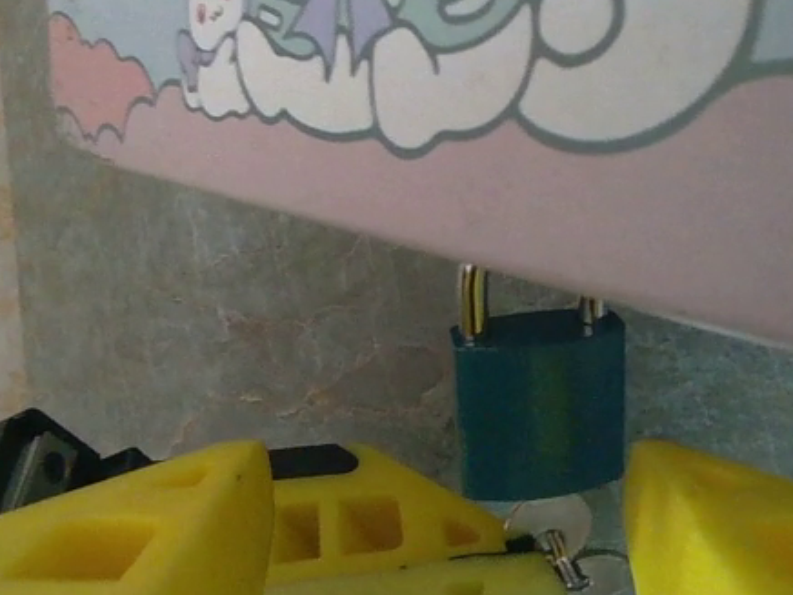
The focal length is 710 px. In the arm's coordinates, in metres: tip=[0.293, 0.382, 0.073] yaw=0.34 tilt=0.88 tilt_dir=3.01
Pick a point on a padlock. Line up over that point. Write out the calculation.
Padlock: pixel (535, 404)
Going straight down, the gripper lands at: (482, 460)
Error right in the image ≈ 0.006 m
Error up in the image ≈ 0.009 m
Image right, in the arm's axes = (cos(yaw), sin(yaw)) = (cos(0.34), sin(0.34)) = (0.943, 0.333)
Image up, in the arm's axes = (-sin(yaw), cos(yaw)) = (-0.333, 0.943)
Move = error right · image right + error up · image up = 0.006 · (0.943, 0.333) + 0.009 · (-0.333, 0.943) = (0.003, 0.010) m
Target = tip + move = (0.293, 0.382) + (0.003, 0.010) = (0.296, 0.392) m
Distance to move = √(0.003² + 0.010²) = 0.010 m
Lined up before moving (within 0.02 m)? 0.010 < 0.02, so yes
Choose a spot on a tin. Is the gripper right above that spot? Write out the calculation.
Tin: pixel (622, 50)
Going straight down, the gripper lands at: (482, 460)
Error right in the image ≈ 0.039 m
Error up in the image ≈ 0.050 m
Image right, in the arm's axes = (cos(yaw), sin(yaw)) = (cos(0.34), sin(0.34)) = (0.943, 0.333)
Image up, in the arm's axes = (-sin(yaw), cos(yaw)) = (-0.333, 0.943)
Move = error right · image right + error up · image up = 0.039 · (0.943, 0.333) + 0.050 · (-0.333, 0.943) = (0.020, 0.060) m
Target = tip + move = (0.293, 0.382) + (0.020, 0.060) = (0.313, 0.442) m
Distance to move = √(0.020² + 0.060²) = 0.063 m
Lined up (within 0.02 m)? 0.063 ≥ 0.02, so no
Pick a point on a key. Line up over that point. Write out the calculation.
Key: pixel (566, 564)
Going straight down, the gripper lands at: (482, 460)
Error right in the image ≈ 0.002 m
Error up in the image ≈ -0.021 m
Image right, in the arm's axes = (cos(yaw), sin(yaw)) = (cos(0.34), sin(0.34)) = (0.943, 0.333)
Image up, in the arm's axes = (-sin(yaw), cos(yaw)) = (-0.333, 0.943)
Move = error right · image right + error up · image up = 0.002 · (0.943, 0.333) + (-0.021) · (-0.333, 0.943) = (0.009, -0.019) m
Target = tip + move = (0.293, 0.382) + (0.009, -0.019) = (0.302, 0.363) m
Distance to move = √(0.009² + (-0.019)²) = 0.021 m
Lined up before moving (within 0.02 m)? 0.021 ≥ 0.02, so no
